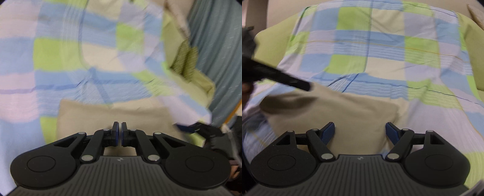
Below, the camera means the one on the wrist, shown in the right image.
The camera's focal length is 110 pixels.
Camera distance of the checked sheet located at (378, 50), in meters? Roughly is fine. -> Approximately 0.50 meters.
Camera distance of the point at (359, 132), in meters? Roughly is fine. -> Approximately 0.15 meters.
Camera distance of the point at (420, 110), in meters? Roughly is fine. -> Approximately 0.21 meters.
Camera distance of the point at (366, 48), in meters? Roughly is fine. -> Approximately 0.51 meters.
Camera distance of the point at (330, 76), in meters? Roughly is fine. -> Approximately 0.40 meters.
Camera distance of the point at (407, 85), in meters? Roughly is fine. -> Approximately 0.31 meters.
